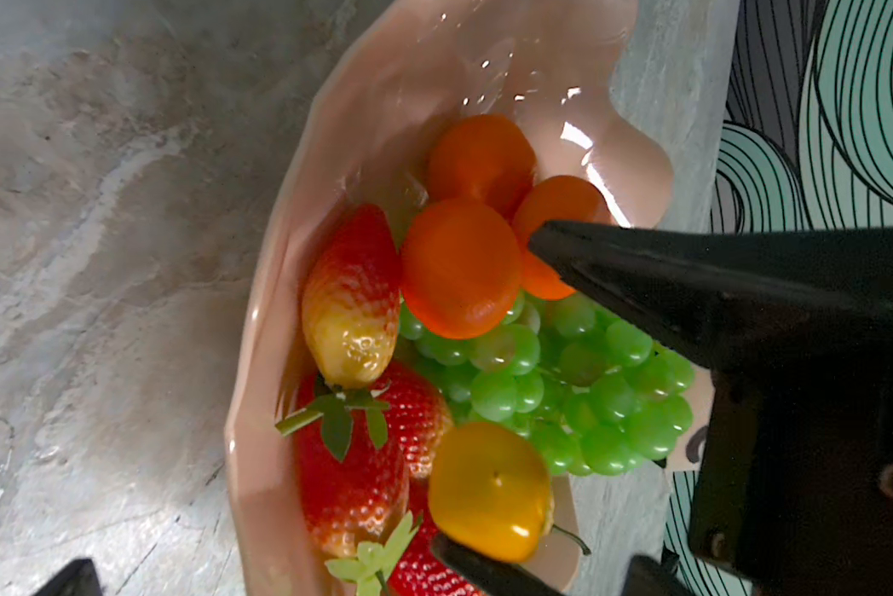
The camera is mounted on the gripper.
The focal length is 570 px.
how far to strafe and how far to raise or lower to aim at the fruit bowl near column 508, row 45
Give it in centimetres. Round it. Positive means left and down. -5, -6
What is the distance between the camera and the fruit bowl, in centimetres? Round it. 21
